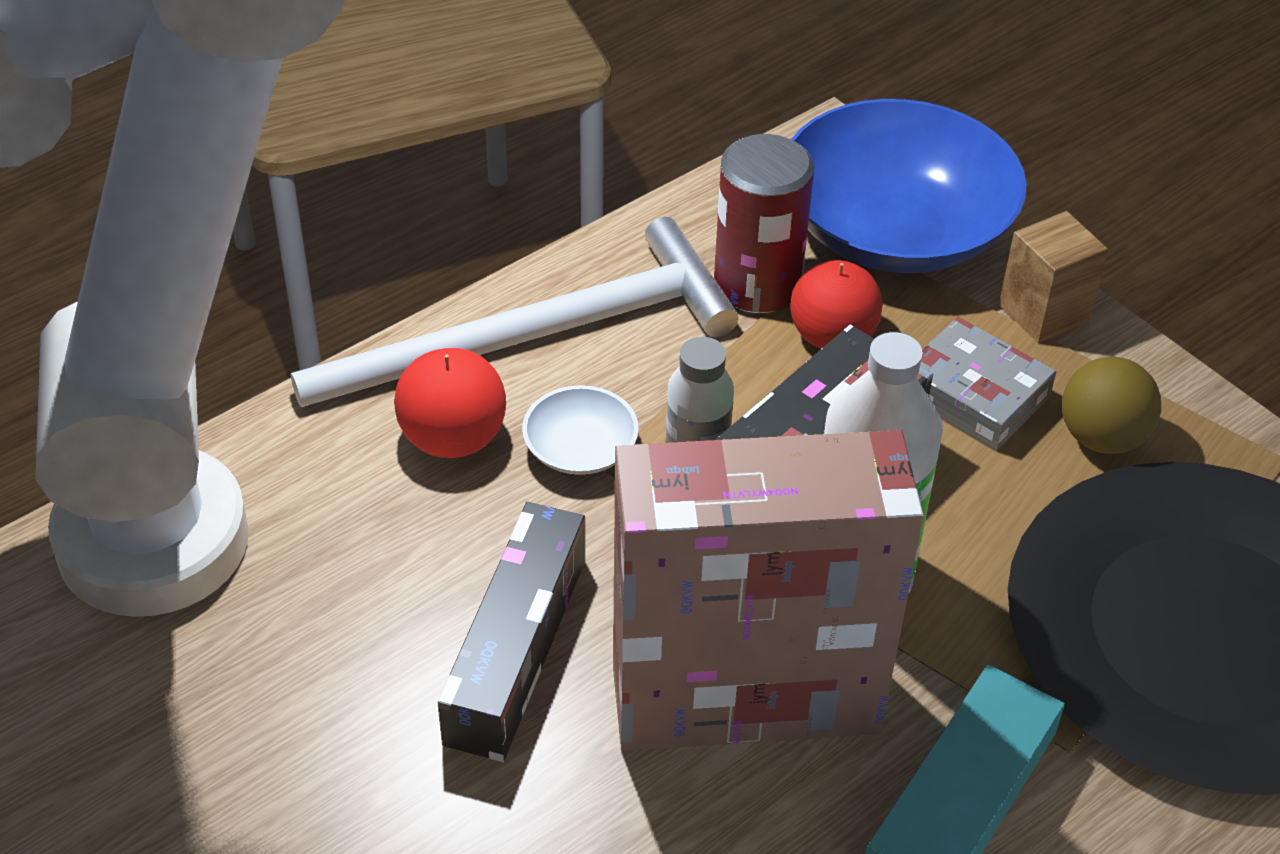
Out of the bowl at (909, 184) and the box at (760, 586), which one is the farther away? Tell me briefly.

The bowl is further away.

In terms of distance from the camera, does the spot at (361, 59) exceed the spot at (1139, 743)? True or false?

true

Along the viewing direction, how far away is the spot at (372, 690)? Roughly is fine. Tell me briefly.

1.2 metres.

The spot at (479, 525) vs the spot at (65, 273): is the first one farther from the camera? True or false?

false

